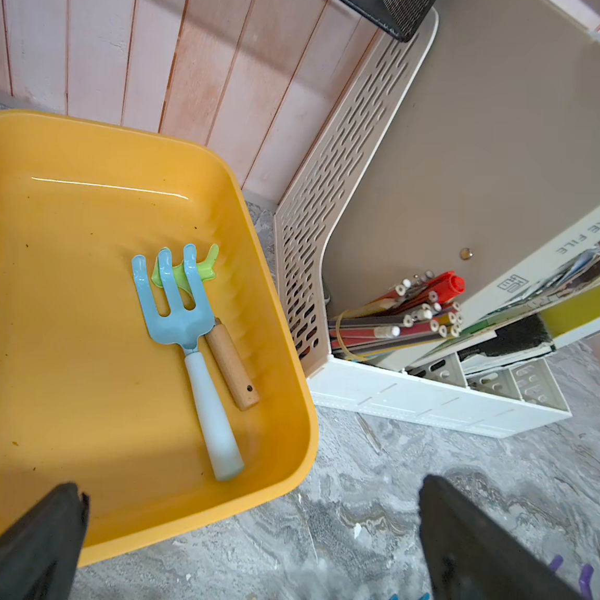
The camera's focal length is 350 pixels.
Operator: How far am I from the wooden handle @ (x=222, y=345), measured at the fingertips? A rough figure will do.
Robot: About 0.24 m
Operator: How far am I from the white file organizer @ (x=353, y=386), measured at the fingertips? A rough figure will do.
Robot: About 0.25 m
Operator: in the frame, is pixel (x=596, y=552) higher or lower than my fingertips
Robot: Lower
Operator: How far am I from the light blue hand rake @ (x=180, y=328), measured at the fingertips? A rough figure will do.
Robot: About 0.25 m
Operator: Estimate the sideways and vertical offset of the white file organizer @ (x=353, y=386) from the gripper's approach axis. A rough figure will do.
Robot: Right by 0.10 m and down by 0.13 m
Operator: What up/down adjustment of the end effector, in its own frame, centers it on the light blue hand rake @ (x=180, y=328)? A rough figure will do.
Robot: Down by 0.09 m
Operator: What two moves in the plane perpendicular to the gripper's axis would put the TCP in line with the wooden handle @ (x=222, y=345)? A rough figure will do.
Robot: Left by 0.03 m and down by 0.10 m
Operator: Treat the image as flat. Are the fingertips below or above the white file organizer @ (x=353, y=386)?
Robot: Below
